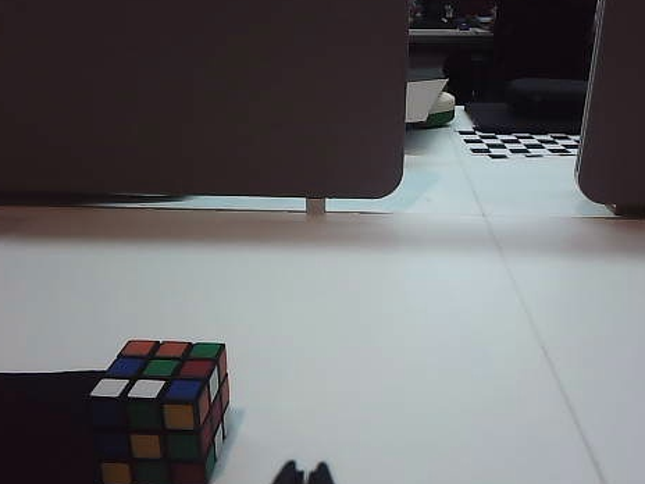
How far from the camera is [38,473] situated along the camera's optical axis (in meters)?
0.357

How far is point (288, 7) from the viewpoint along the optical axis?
25.45 inches

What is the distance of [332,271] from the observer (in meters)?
0.601

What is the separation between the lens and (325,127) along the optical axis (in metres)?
0.699

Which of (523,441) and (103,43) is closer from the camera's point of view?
(523,441)

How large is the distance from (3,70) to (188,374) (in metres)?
0.512

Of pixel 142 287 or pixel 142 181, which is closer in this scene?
pixel 142 287

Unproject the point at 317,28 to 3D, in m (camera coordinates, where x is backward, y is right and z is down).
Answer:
(-0.653, -0.005, -0.219)

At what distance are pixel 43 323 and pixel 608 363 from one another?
0.434 m

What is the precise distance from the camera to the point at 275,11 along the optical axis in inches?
25.58

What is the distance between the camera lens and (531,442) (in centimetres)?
37.1

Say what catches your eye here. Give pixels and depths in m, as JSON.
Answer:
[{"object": "cube", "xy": [161, 412], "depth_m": 0.327}]

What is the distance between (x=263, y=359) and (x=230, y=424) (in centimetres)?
7.4

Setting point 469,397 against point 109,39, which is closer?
point 469,397

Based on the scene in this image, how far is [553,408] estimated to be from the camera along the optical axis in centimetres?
40.2

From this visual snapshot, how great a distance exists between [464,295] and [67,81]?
1.566ft

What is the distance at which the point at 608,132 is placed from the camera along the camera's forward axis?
682 mm

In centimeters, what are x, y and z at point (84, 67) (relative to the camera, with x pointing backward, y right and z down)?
(-69.2, -25.1, -18.4)
